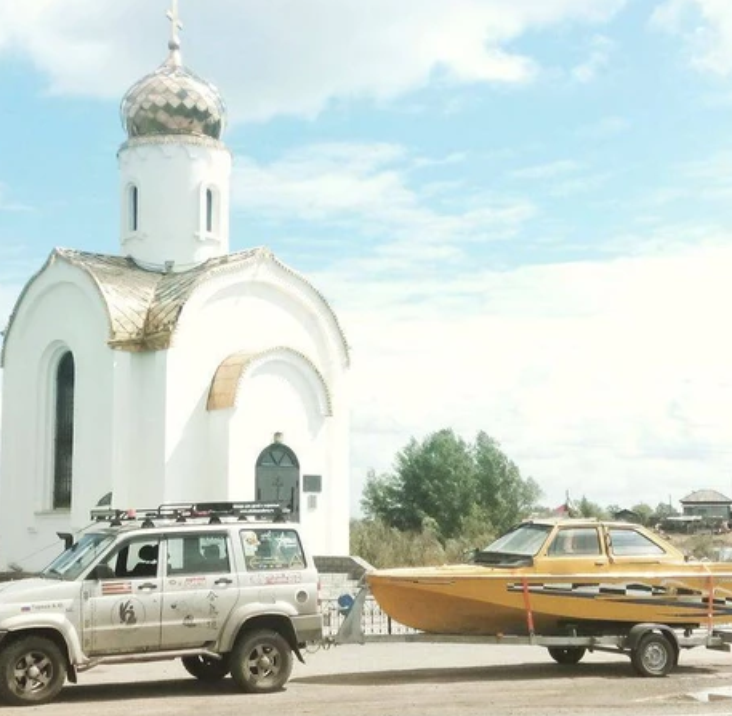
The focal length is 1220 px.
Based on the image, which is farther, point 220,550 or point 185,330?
point 185,330

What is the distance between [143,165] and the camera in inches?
1213

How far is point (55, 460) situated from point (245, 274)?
634 centimetres

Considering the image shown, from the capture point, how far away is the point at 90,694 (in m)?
13.7

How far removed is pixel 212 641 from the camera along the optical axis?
13.6 meters

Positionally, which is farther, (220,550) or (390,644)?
(390,644)

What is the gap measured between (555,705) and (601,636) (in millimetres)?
2886

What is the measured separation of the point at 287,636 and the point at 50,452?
16403mm

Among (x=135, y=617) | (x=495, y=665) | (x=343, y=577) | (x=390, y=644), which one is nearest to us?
(x=135, y=617)

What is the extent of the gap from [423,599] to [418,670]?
60.9 inches

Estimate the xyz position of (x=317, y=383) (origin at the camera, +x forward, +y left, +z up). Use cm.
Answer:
(2824, 111, -59)

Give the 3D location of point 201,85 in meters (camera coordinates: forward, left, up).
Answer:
(31.38, 4.21, 6.95)

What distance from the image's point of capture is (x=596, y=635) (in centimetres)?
1547

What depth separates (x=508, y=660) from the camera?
1729 cm

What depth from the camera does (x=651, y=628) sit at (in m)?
15.2

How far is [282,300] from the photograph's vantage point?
29.7 meters

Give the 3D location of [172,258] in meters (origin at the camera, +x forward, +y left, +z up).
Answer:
(30.41, 4.81, 2.46)

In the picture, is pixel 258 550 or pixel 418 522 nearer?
pixel 258 550

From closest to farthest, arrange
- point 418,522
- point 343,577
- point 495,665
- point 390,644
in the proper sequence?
1. point 495,665
2. point 390,644
3. point 343,577
4. point 418,522

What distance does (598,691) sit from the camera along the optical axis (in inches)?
546

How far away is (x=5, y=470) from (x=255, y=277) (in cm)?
762

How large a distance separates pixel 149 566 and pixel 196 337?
14.4 meters

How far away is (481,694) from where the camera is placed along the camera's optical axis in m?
13.6
